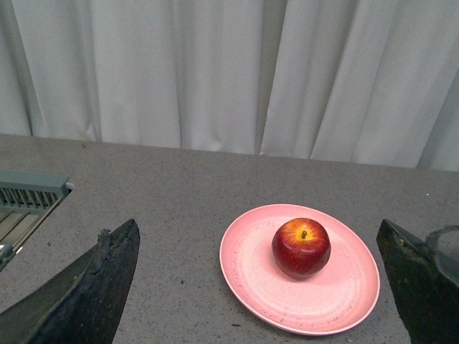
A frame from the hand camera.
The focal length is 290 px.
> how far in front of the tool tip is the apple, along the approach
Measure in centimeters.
19.9
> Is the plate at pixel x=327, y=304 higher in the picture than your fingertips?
no
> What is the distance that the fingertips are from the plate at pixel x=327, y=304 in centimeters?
34.2
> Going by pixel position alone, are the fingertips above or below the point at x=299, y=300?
above
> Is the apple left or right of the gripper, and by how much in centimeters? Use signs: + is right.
+8.6
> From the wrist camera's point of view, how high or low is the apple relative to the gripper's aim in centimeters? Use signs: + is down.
+20.0
